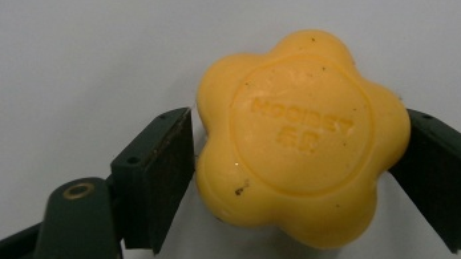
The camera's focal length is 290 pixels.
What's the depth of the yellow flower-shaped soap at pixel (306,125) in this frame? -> 76 mm
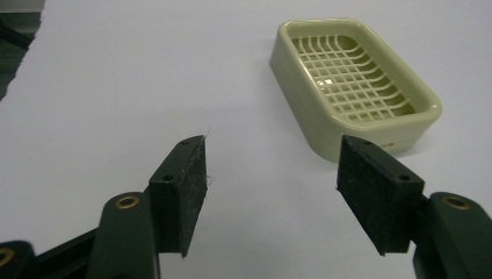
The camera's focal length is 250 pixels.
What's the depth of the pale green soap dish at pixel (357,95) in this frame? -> 191 mm
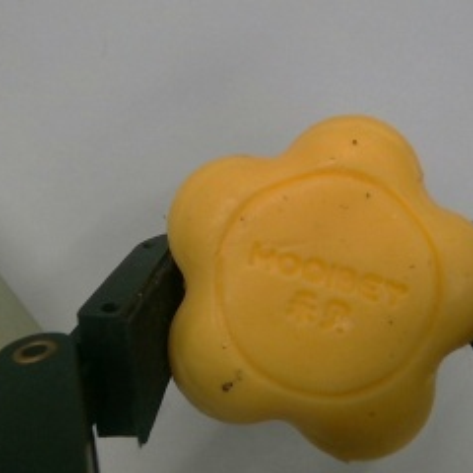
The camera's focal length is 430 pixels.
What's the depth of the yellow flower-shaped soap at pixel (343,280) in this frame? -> 68 mm
